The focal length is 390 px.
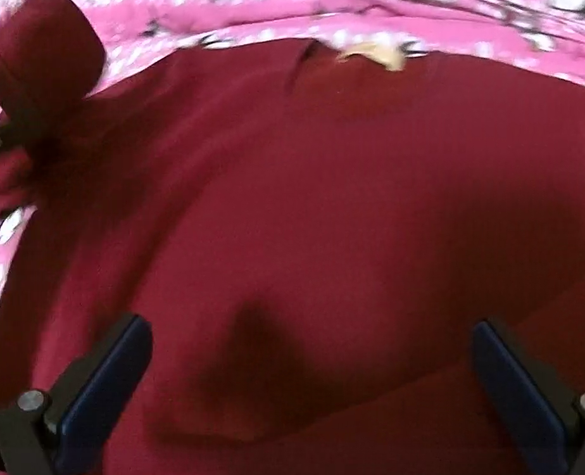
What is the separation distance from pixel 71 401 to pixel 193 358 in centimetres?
8.9

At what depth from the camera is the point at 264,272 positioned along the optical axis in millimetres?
175

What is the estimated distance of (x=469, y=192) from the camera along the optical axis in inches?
6.80

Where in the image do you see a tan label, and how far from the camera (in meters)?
[376, 56], 0.252 meters

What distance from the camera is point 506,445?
0.322 feet

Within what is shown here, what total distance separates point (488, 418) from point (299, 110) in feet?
0.667

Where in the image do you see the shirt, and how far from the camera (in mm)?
(357, 217), 181 mm

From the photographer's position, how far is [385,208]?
0.591 feet

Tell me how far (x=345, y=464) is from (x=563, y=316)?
89 mm

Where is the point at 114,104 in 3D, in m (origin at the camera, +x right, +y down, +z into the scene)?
(-0.148, -0.106, 0.282)

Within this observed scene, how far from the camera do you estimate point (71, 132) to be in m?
0.262

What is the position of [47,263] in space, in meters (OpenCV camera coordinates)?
(-0.149, 0.018, 0.203)

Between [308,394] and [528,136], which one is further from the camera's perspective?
[528,136]

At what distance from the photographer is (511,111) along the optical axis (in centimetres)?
18.9

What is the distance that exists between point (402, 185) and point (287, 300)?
7.9cm

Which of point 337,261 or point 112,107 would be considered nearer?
point 337,261

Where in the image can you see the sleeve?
(37, 59)

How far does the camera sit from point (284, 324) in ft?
0.525

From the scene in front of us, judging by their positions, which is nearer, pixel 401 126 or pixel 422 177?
pixel 422 177

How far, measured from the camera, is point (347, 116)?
0.741 feet
